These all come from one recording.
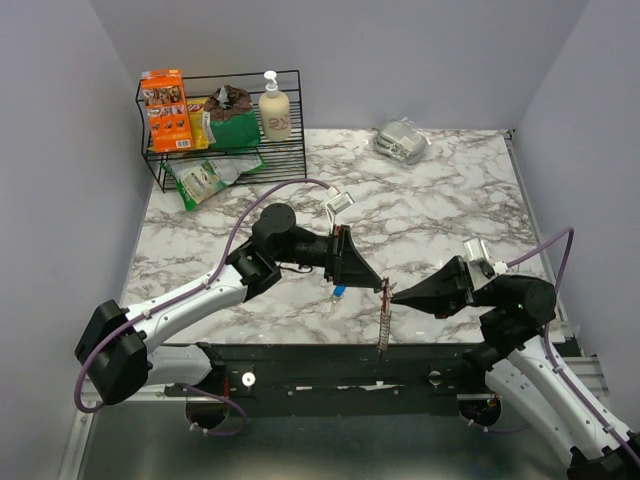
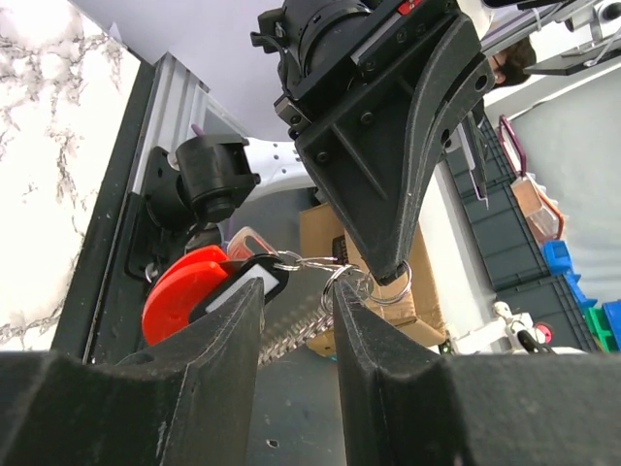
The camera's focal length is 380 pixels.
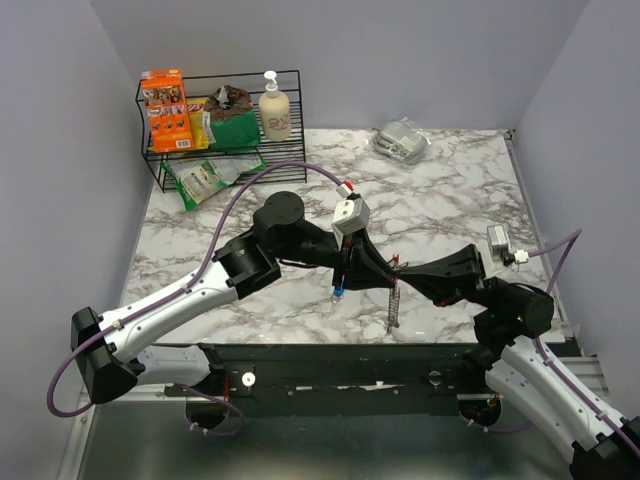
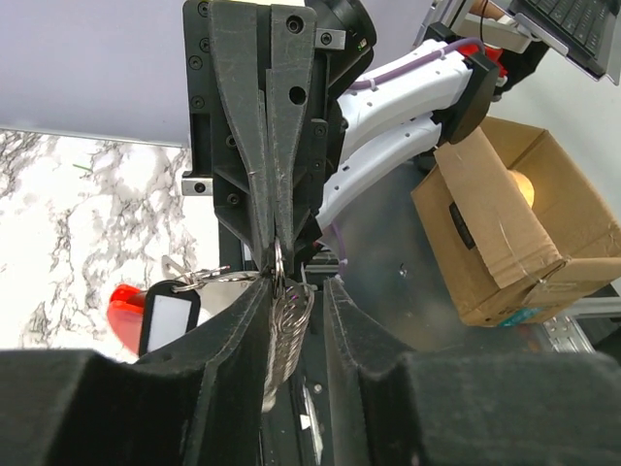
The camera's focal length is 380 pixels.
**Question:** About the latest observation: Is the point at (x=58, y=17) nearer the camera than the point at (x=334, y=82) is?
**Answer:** no

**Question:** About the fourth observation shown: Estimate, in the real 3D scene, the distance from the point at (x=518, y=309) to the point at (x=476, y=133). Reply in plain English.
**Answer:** ~0.272 m

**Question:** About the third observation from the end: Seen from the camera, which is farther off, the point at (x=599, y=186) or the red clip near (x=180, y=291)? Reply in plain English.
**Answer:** The farther one is the point at (x=599, y=186).

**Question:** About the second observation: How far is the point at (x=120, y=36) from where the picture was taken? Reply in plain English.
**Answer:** About 0.588 m from the camera.

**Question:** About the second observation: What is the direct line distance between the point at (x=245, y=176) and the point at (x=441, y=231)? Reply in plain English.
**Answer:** Approximately 2.198 m.

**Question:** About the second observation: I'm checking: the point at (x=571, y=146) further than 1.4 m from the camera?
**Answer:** yes

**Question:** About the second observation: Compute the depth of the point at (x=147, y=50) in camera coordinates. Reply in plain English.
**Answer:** It's about 0.613 m away.

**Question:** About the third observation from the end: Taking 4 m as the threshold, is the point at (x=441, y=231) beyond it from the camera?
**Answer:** no

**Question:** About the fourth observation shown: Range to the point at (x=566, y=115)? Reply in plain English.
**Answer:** About 1.918 m from the camera.

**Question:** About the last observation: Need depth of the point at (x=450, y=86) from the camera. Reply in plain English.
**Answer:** The camera is 0.396 m from the point at (x=450, y=86).

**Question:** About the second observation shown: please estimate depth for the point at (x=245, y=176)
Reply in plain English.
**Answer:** 0.412 m.

